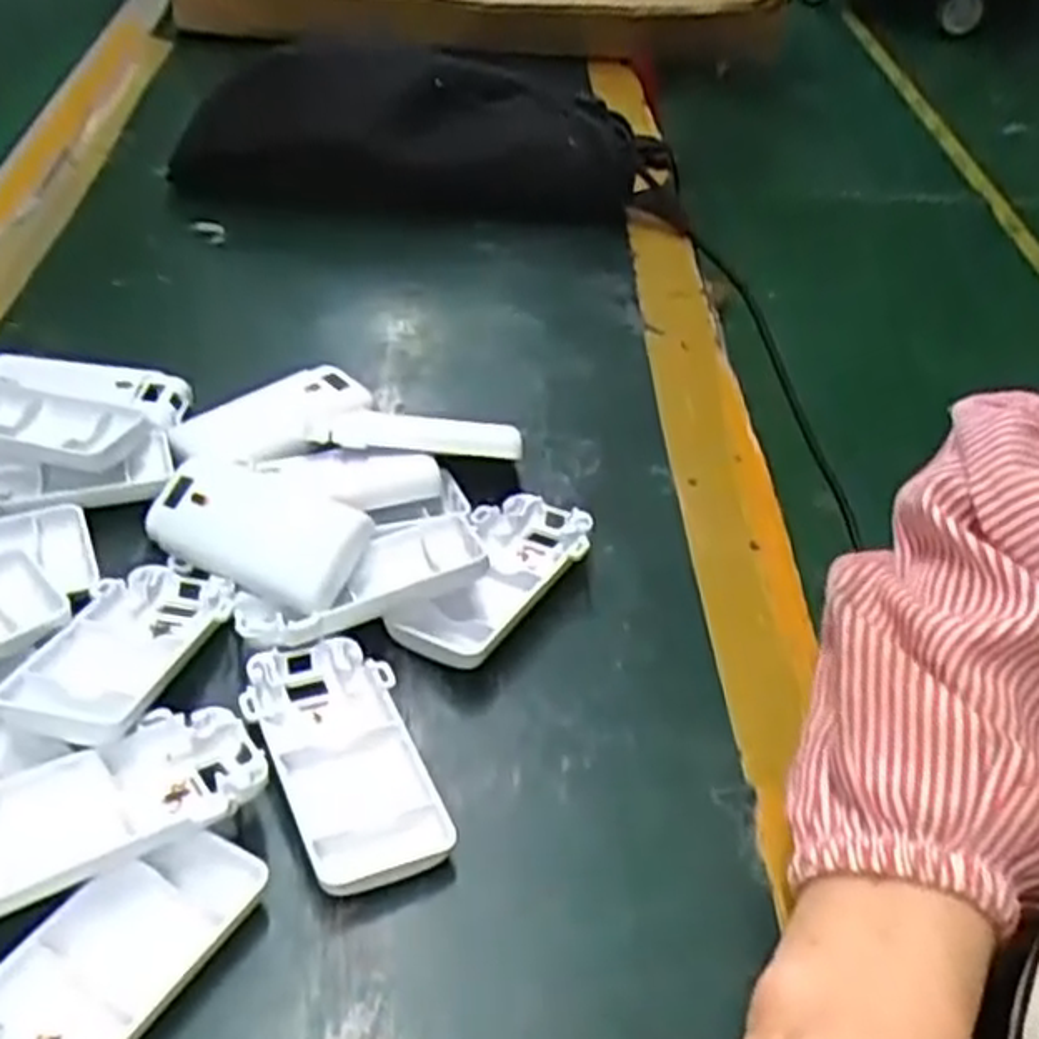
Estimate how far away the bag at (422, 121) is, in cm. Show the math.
Endpoints: (183, 131), (676, 169)
True size ≈ 31.0 cm
Size in pixels = √((676 − 183)² + (169 − 131)²) = 494 px
Focal length ≈ 1070 px
Depth = focal length × true size ÷ size in pixels = 1070 × 31.0 ÷ 494 = 67.1 cm
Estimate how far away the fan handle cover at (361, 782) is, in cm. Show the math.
Endpoints: (298, 648), (393, 883)
True size ≈ 8.5 cm
Size in pixels = √((393 − 298)² + (883 − 648)²) = 253 px
Depth = focal length × true size ÷ size in pixels = 1070 × 8.5 ÷ 253 = 35.9 cm
